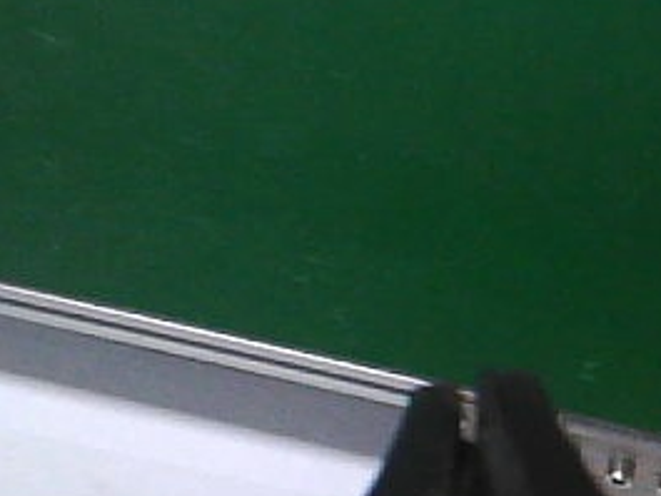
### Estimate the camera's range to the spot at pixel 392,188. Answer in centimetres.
The spot at pixel 392,188 sits about 35.0 cm away.

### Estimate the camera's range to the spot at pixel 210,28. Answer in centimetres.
37.8 cm or so.

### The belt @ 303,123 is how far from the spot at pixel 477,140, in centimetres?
About 5.2 cm, straight-line.

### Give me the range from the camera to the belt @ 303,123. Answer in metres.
The camera is 0.361 m from the belt @ 303,123.

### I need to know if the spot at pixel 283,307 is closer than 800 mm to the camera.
yes

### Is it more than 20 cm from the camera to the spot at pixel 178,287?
yes

